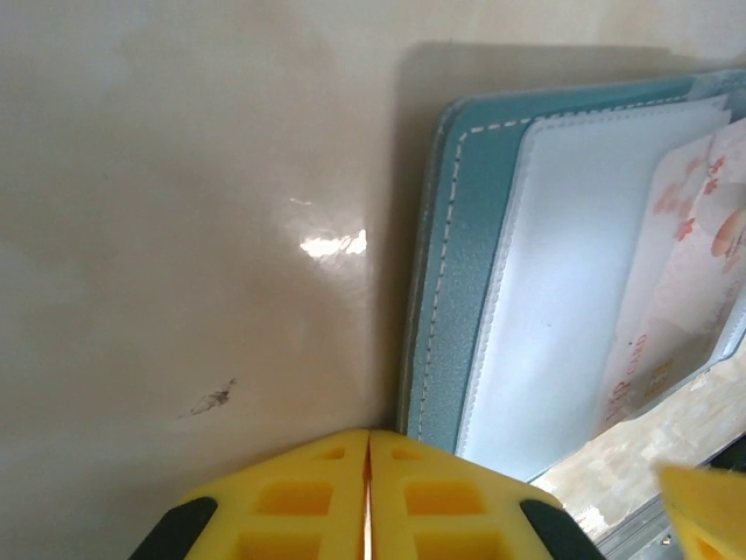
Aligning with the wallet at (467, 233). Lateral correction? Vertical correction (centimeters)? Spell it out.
Right one centimetre and up five centimetres
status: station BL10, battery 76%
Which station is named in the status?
The station is BL10.
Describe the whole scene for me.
A teal card holder with white stitching and clear plastic sleeves lies open on a glossy beige surface, with a pale card with red print in one sleeve. Yellow gripper fingers come in from the bottom edge, and there's a bright glare spot and a small dark mark on the surface.
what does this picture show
It's a close-up of yellow gripper fingers next to a teal, white-stitched holder with clear sleeves on a shiny beige surface.
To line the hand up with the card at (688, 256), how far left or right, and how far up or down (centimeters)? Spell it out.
Right eight centimetres and up three centimetres
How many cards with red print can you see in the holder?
I can see one card with red print.
